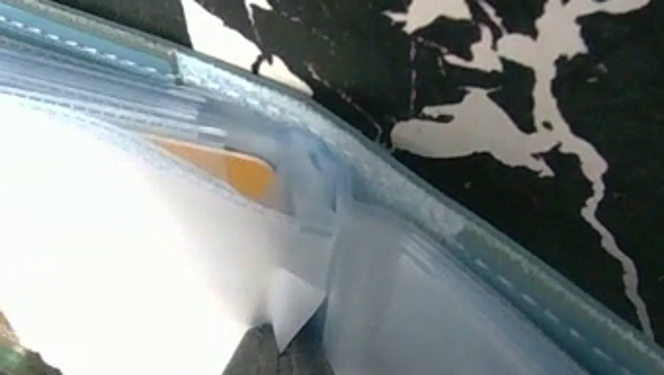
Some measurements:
(1) How far away from the viewer does pixel <612, 243> sit? (Unit: inches)
Solution: 3.9
(2) is pixel <323, 32> further away than 7 inches from cam
(yes/no)
Solution: no
(3) How far off is pixel <612, 243> from pixel <63, 151>? (Unit: inches)
Solution: 2.9
(4) What's the range from the camera to pixel <338, 309>? (Unit: inches)
Solution: 4.8
(5) If I drew a straight line from pixel <323, 32> to pixel <618, 340>, how long would it be? (Unit: inches)
Solution: 2.0
(6) Can you see whether pixel <299, 22> or pixel <166, 243> is farther from the camera?
Solution: pixel <166, 243>
